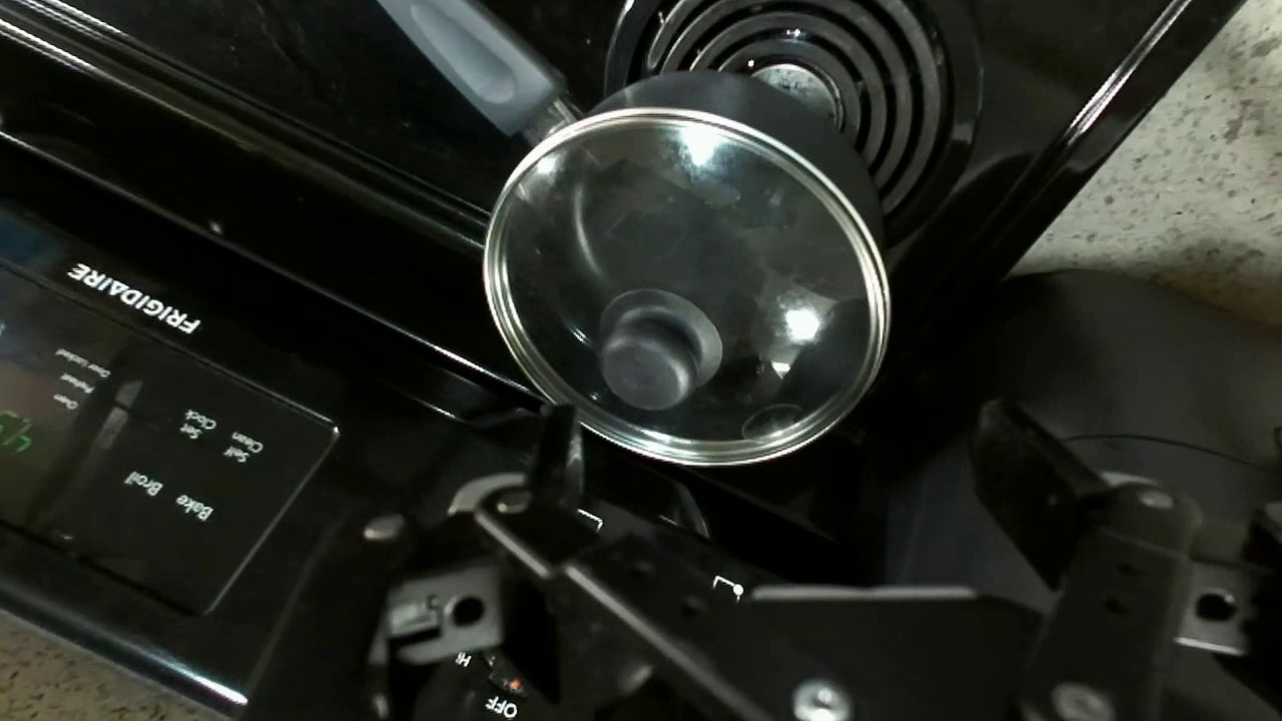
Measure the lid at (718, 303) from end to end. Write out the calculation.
True span ≈ 18.8 cm
Edge pixels: (502, 195), (870, 379)
Span in the image = √((870 - 502)² + (379 - 195)²) = 411 px
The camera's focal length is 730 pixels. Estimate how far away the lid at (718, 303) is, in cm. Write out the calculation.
Distance = focal length × true span / span in the image = 730 × 18.8 / 411 = 33.4 cm
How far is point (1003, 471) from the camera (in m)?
0.150
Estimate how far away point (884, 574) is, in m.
0.369
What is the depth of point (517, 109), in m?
0.314
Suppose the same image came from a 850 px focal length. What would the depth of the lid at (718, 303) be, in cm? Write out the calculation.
Distance = focal length × true span / span in the image = 850 × 18.8 / 411 = 38.9 cm
